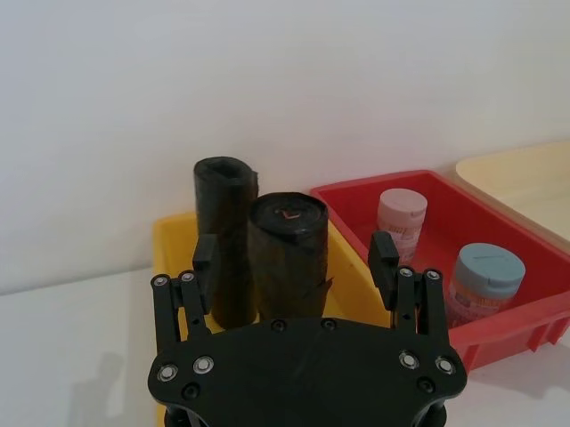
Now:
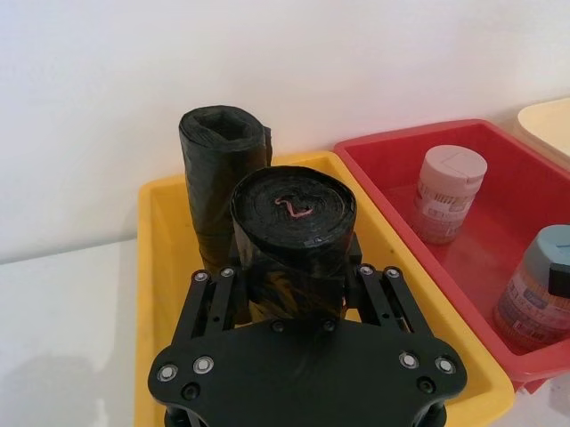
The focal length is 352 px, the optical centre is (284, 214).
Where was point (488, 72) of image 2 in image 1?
[429, 134]
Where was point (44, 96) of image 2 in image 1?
[87, 151]
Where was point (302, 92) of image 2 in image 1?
[283, 148]
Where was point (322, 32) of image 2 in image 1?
[297, 105]
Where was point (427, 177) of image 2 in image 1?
[382, 213]
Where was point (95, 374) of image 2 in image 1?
[111, 374]
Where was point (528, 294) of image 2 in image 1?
[458, 297]
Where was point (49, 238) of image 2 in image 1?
[71, 267]
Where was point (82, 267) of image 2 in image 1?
[98, 291]
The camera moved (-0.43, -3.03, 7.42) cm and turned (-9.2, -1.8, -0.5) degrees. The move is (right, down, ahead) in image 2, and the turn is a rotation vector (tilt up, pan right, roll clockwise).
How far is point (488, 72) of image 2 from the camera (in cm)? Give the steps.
In image 1: (429, 134)
Lens distortion: small
Without the rotation = (429, 134) rotated by (9.2, 1.8, 0.5) degrees = (451, 72)
Parallax in x = 451 − 488 = -37 px
Pixels from centre = 451 − 284 = 167 px
Depth = (focal length × move right − pixels from centre × move ahead) ÷ parallax = (352 × (-0.43) − 167 × 7.42) ÷ (-37) = (-151.36 − 1239.14) ÷ (-37) = -1390.5 ÷ (-37) = 37.6 cm
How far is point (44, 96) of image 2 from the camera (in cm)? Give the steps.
In image 1: (87, 151)
Lens distortion: small
Without the rotation = (87, 151) rotated by (9.2, 1.8, 0.5) degrees = (94, 90)
Parallax in x = 94 − 44 = 50 px
Pixels from centre = 94 − 284 = -190 px
Depth = (focal length × move right − pixels from centre × move ahead) ÷ parallax = (352 × (-0.43) − (-190) × 7.42) ÷ 50 = (-151.36 − (-1409.8)) ÷ 50 = 1258.44 ÷ 50 = 25.2 cm
